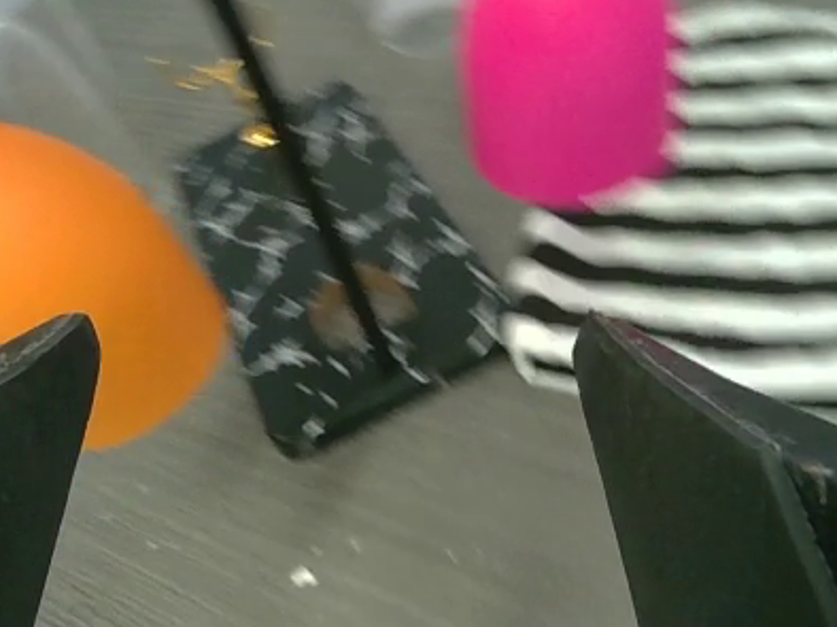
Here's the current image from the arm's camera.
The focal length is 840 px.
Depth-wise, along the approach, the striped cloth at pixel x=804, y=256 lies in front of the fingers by 7 inches.
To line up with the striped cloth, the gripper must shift right.
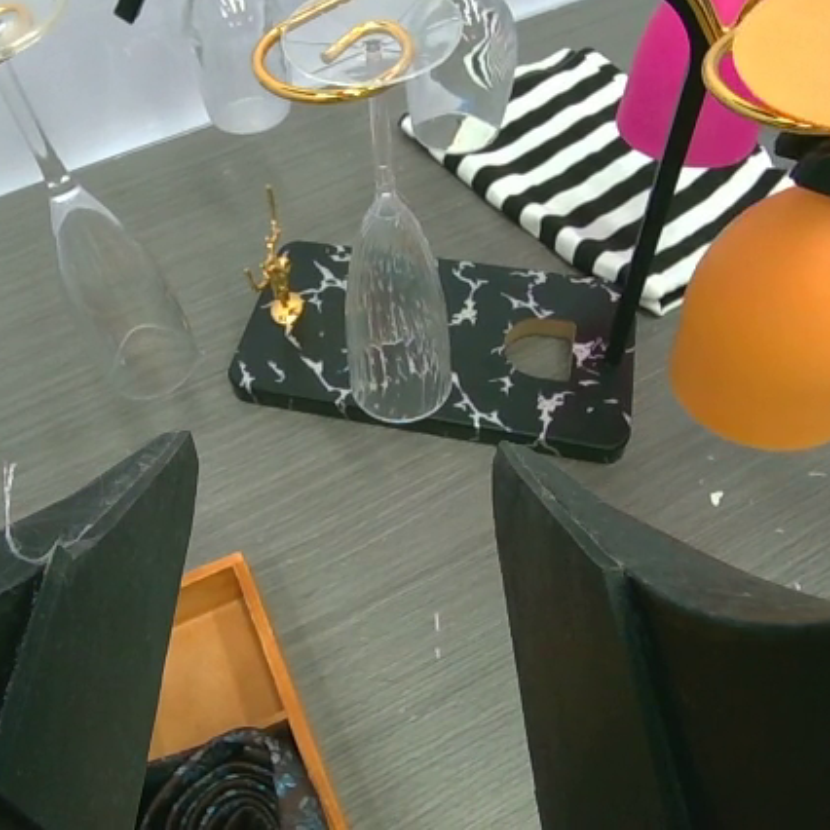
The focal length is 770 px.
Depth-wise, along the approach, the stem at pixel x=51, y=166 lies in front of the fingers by 8 inches.
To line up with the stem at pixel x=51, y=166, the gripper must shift left.
